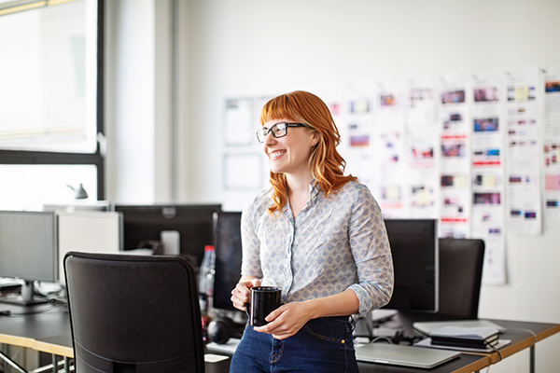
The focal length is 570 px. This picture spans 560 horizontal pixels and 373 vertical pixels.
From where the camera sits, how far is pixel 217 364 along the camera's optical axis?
1772 millimetres

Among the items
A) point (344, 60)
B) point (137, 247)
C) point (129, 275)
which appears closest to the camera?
point (129, 275)

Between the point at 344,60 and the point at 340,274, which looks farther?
the point at 344,60

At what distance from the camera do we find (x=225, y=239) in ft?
7.05

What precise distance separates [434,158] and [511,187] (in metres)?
0.46

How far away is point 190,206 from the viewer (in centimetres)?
269

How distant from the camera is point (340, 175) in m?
1.50

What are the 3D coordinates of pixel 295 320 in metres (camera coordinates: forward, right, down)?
(1.27, 0.03, 0.30)

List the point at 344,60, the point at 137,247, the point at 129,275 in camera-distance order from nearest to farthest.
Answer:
1. the point at 129,275
2. the point at 137,247
3. the point at 344,60

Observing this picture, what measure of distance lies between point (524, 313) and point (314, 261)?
227 centimetres

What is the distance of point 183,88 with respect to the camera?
4.34m

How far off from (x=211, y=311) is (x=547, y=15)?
238 cm

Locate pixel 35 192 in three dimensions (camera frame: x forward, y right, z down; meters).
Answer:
(3.84, -1.63, 0.04)

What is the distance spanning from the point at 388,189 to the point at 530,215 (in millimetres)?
824

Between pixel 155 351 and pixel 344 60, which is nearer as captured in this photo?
pixel 155 351

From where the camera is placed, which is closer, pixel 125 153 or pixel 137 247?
pixel 137 247

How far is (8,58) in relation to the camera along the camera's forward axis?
3.73 meters

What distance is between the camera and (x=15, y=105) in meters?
3.77

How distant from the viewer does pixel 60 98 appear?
160 inches

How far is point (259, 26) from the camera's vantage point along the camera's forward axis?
405 cm

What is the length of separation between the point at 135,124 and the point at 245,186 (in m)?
0.93

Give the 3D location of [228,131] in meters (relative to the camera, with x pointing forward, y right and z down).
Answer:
(4.16, -0.37, -0.39)

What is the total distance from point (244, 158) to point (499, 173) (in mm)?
1720
